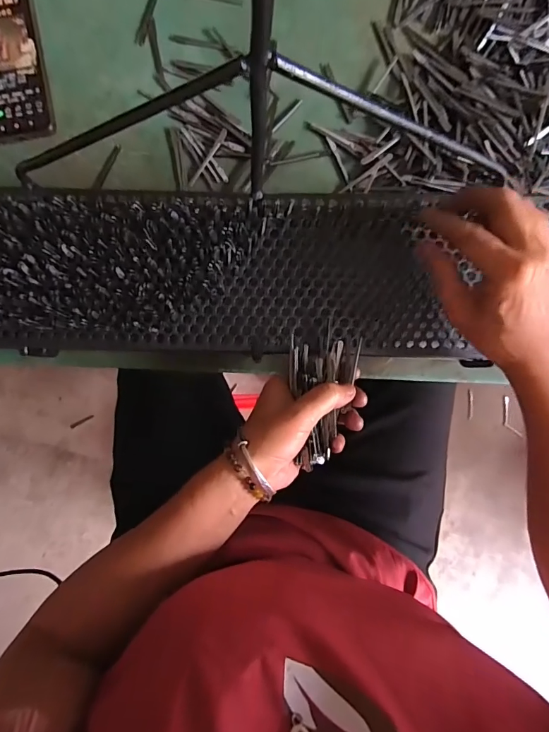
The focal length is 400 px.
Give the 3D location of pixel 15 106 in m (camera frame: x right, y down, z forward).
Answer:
(-0.271, -0.270, 0.415)

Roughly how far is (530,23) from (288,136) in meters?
0.260

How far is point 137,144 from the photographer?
1.407 ft

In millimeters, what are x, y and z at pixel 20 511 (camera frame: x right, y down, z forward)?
(-694, 396, 1052)

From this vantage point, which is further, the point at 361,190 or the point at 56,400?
the point at 56,400

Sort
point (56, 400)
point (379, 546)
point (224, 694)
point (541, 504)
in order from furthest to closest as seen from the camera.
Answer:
point (56, 400)
point (379, 546)
point (541, 504)
point (224, 694)

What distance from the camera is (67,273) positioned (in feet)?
1.125

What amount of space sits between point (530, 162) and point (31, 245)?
0.483m

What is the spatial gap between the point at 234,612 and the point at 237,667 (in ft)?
0.119

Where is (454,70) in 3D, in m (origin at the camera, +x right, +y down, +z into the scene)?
(0.180, -0.298, 0.425)

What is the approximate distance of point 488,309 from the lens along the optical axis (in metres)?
0.288

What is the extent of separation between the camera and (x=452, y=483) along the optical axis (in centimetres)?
108.6

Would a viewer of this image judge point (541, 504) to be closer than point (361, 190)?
Yes

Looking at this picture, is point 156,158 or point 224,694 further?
point 156,158

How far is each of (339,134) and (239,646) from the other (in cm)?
46.2

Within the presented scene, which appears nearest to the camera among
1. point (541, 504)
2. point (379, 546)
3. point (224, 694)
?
point (224, 694)

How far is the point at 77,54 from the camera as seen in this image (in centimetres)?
42.0

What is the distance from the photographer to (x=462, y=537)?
107.2cm

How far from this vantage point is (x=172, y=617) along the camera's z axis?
26.9 centimetres

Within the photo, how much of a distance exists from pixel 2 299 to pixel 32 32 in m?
0.302

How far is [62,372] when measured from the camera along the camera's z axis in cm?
99.9

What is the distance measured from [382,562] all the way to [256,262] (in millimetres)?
307

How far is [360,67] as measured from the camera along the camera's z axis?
43.4 centimetres
